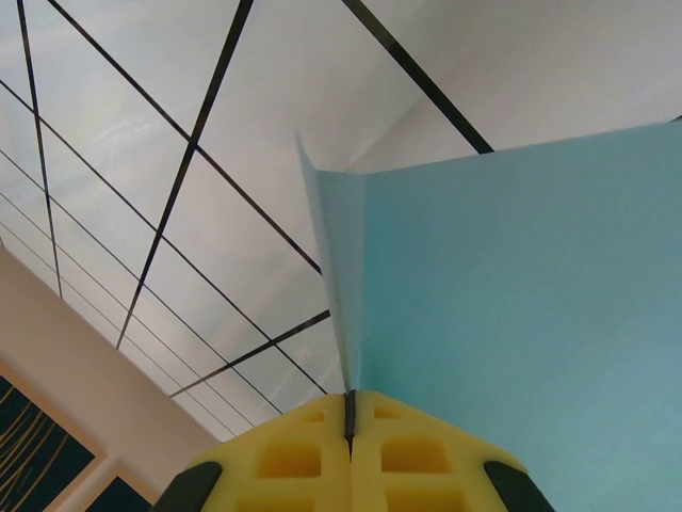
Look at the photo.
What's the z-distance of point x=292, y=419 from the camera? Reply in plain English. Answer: I'd estimate 0.077 m.
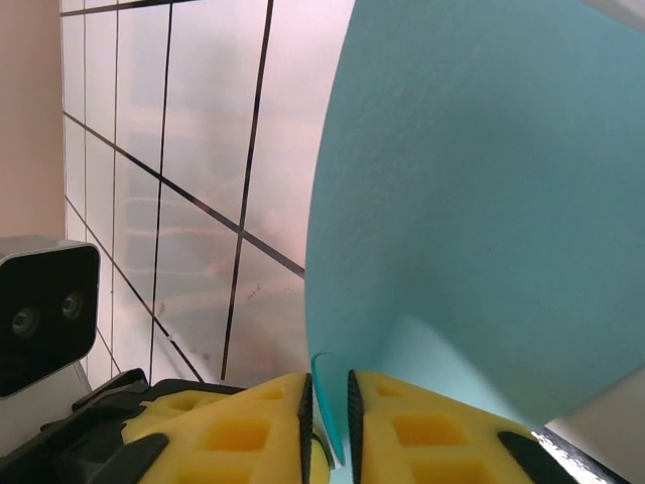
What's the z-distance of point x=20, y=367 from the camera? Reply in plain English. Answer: I'd estimate 0.121 m.
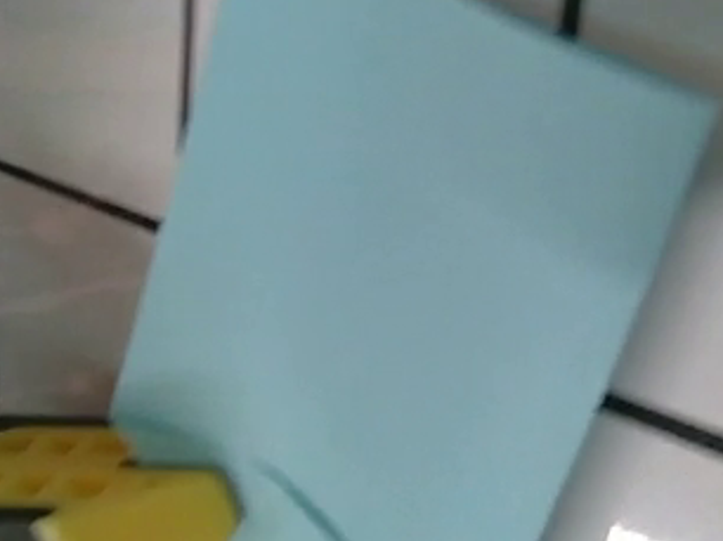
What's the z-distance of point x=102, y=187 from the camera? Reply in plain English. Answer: I'd estimate 0.248 m.
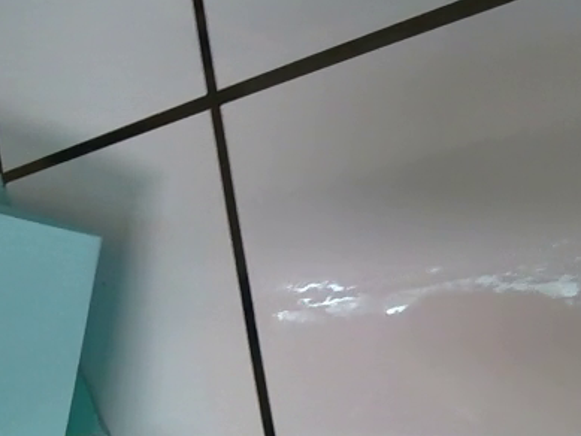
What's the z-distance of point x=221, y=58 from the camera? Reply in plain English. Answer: I'd estimate 0.157 m.
